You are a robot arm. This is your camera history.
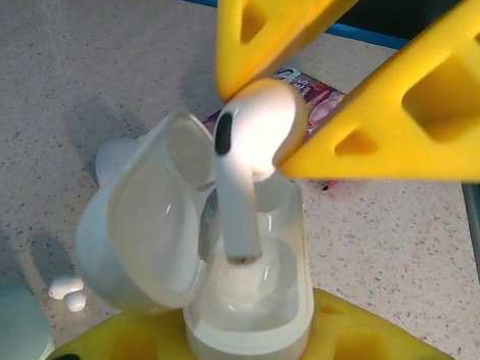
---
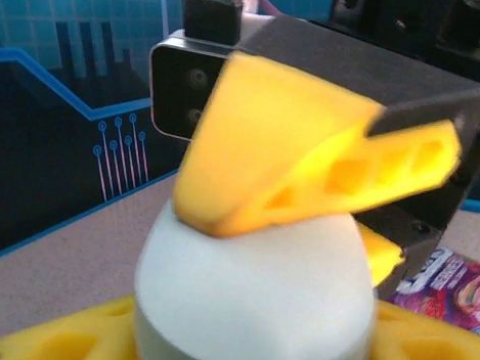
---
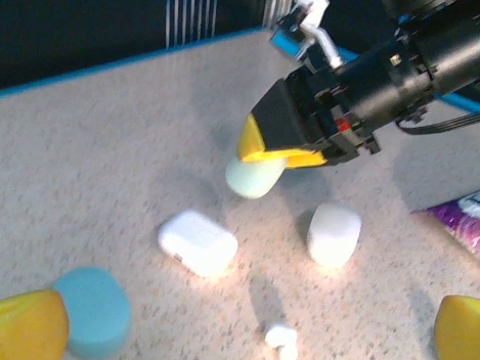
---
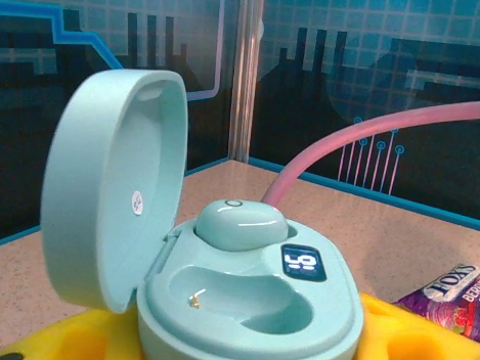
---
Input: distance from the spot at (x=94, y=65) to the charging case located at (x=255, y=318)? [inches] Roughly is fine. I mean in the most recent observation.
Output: About 24 in
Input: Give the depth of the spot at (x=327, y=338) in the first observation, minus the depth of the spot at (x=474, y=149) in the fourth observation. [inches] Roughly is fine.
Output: -25 in
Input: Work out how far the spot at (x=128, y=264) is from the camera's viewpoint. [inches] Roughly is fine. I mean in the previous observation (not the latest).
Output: About 12 in
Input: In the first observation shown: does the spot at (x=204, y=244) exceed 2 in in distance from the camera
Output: Yes
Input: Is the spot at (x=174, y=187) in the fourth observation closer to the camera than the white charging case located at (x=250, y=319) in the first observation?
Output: No
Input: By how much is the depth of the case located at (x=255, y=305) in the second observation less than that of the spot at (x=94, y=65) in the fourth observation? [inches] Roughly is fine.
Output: 22 in
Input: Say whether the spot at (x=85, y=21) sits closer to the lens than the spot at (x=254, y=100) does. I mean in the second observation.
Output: No
